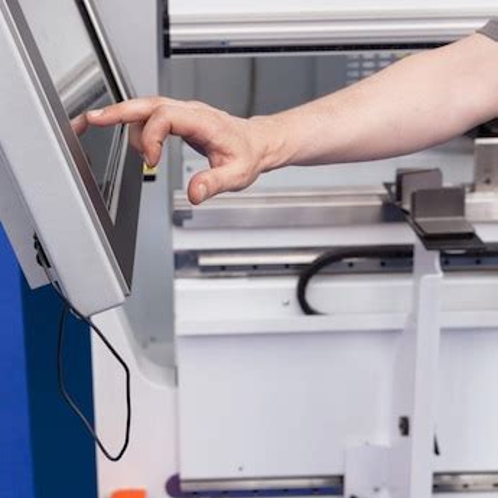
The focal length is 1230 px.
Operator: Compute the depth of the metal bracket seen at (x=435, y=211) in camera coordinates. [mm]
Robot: 1439
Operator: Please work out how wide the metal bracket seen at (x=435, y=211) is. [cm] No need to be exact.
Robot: 8
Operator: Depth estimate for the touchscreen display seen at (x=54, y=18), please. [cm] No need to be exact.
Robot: 110
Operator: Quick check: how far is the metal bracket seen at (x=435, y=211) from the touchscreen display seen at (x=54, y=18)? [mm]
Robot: 569
